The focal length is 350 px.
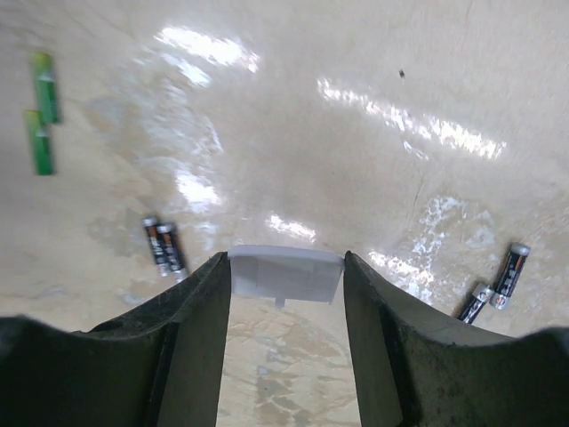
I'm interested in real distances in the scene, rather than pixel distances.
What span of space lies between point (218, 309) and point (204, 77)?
0.157 m

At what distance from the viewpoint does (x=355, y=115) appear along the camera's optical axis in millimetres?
208

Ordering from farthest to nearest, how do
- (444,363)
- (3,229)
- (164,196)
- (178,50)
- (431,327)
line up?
(3,229), (164,196), (178,50), (431,327), (444,363)

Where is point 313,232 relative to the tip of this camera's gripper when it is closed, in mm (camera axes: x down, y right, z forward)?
(-9, 16, 81)

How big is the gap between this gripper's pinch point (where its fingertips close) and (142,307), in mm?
71

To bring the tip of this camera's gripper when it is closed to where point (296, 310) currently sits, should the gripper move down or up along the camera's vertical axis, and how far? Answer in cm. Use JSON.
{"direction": "down", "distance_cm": 4.6}

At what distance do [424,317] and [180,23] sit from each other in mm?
212

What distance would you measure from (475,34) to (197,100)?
164 millimetres

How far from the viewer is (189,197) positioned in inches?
9.26

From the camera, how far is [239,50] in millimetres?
207

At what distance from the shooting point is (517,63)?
19.0cm

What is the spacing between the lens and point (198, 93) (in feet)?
0.710

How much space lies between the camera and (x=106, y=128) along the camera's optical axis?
0.230 m

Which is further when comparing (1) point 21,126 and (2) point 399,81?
(1) point 21,126

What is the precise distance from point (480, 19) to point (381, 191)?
107mm

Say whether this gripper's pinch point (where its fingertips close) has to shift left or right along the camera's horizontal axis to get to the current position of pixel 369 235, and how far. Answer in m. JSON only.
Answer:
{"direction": "right", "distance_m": 0.052}

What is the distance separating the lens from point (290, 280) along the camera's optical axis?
15.1 cm

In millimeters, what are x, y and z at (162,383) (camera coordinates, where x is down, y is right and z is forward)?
(31, -24, 65)

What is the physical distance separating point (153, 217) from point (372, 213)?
148 mm

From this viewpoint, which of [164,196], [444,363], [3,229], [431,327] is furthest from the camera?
[3,229]

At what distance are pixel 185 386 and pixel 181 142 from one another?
17.8 cm

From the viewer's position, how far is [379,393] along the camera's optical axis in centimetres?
8.6

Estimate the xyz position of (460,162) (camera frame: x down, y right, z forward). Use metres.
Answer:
(-0.034, 0.101, 0.207)

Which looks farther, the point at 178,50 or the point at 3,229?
the point at 3,229

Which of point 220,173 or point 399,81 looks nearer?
point 399,81

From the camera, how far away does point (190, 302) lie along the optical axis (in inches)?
3.57

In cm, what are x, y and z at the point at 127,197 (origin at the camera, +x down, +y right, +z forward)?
(-1.5, -11.3, 24.1)
